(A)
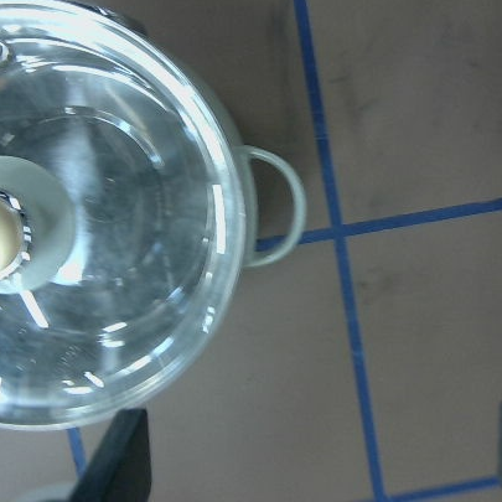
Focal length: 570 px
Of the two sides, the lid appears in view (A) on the left.
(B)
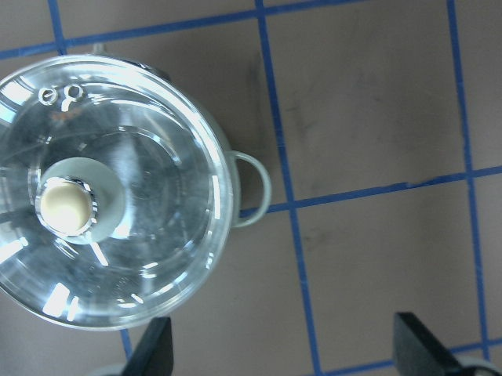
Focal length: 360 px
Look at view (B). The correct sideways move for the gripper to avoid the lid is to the right.
